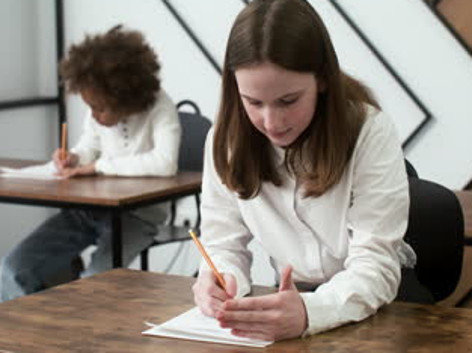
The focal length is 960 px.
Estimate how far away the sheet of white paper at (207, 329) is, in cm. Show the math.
Opposite edges: (148, 328), (272, 343)
Physical size: about 19.7 cm
Apparent size = sqrt((272 - 148)^2 + (343 - 328)^2) = 125 px
Distance = focal length * physical size / apparent size = 960 * 19.7 / 125 = 151.3 cm
